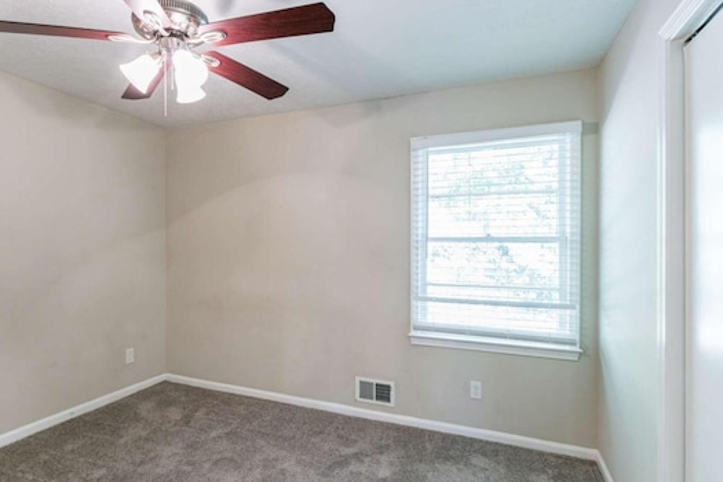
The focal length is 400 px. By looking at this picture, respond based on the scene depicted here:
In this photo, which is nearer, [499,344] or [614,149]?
[614,149]

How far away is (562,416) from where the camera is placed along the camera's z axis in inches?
105

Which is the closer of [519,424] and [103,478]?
[103,478]

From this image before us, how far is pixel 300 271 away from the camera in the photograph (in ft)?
10.9

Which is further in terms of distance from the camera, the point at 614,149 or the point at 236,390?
the point at 236,390

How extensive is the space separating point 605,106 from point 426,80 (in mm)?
1080

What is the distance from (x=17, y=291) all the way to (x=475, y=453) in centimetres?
328

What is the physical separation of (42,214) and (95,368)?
1310 mm

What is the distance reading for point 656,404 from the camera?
5.37 feet

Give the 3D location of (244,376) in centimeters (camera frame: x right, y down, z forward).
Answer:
(-107, 123, 350)

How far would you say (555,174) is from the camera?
268 centimetres

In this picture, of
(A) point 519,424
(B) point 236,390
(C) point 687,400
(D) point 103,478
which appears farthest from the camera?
(B) point 236,390

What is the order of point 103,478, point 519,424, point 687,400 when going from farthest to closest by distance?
point 519,424 → point 103,478 → point 687,400

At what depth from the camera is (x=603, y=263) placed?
8.07 feet

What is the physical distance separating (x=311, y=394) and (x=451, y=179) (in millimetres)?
2058

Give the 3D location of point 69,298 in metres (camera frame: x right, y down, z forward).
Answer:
(-2.27, 0.44, 2.90)

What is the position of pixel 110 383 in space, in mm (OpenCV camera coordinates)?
(-2151, 1223, 3216)

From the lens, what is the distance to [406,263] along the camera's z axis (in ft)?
9.89

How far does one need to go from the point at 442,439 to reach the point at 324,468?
0.89 meters

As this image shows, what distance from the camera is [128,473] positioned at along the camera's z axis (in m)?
2.22

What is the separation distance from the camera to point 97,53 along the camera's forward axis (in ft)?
7.38

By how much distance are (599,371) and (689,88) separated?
5.63 ft

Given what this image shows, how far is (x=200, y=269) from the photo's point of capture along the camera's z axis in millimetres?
3660
